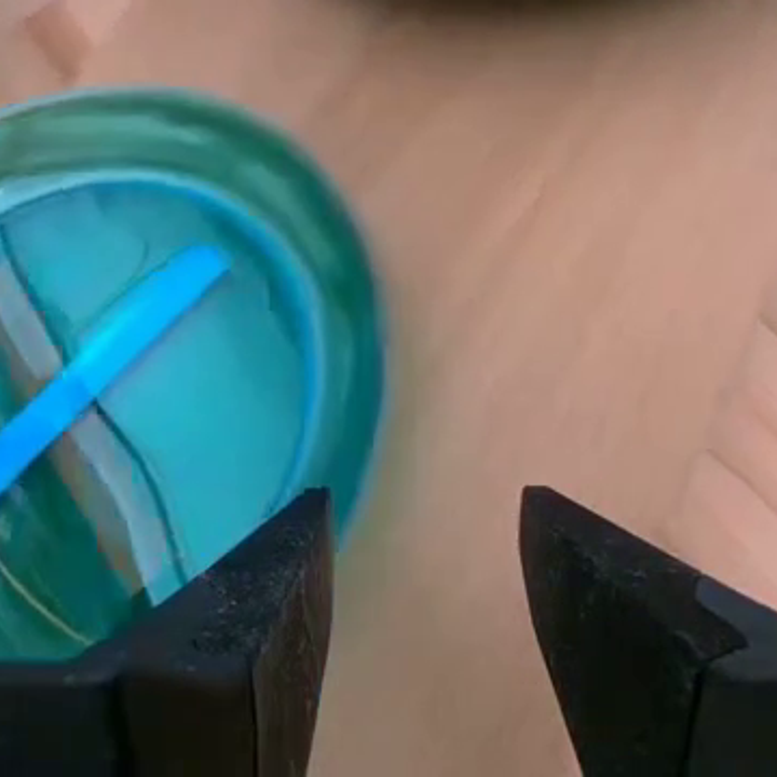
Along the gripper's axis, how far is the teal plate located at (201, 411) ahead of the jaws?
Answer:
0.052 meters.
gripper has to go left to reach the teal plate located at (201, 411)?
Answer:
yes
